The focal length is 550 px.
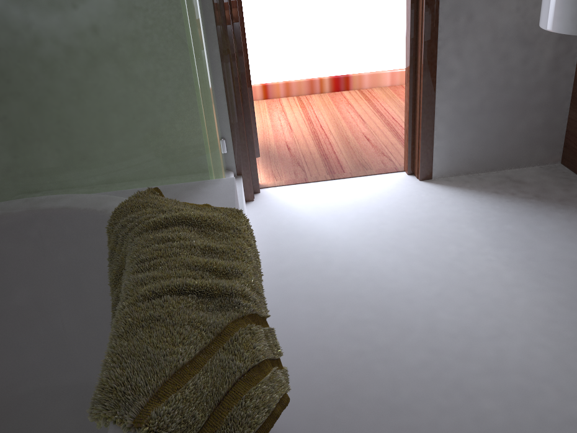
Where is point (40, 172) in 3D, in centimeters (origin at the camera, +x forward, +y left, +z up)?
(150, 67, 12)

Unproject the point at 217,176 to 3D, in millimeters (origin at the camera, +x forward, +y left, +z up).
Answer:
(1559, 201, 113)

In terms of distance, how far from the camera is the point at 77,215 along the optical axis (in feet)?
4.52

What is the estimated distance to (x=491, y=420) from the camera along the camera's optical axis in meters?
1.29

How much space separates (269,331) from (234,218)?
324mm

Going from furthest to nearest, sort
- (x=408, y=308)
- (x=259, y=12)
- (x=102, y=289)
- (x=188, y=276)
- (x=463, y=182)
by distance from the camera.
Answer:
1. (x=259, y=12)
2. (x=463, y=182)
3. (x=408, y=308)
4. (x=102, y=289)
5. (x=188, y=276)

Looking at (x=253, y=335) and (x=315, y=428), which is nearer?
(x=253, y=335)

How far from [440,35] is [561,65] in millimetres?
560

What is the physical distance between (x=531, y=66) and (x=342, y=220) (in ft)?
3.36

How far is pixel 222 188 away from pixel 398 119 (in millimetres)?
1982

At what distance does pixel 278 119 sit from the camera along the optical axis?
3.41 metres

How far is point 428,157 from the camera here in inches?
95.3

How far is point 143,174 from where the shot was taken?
1.53 m

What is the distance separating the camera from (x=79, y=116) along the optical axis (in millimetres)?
1442

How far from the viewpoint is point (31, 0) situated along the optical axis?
4.28 ft

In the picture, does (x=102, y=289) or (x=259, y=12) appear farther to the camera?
(x=259, y=12)

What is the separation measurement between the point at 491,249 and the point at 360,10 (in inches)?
89.1

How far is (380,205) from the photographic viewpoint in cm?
229

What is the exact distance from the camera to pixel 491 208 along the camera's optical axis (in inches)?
86.1

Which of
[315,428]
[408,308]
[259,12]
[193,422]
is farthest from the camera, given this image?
[259,12]

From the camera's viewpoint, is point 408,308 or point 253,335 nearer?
point 253,335

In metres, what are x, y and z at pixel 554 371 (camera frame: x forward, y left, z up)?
(1.40, -0.68, -0.40)

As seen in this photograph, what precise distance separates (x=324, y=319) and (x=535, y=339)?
595mm
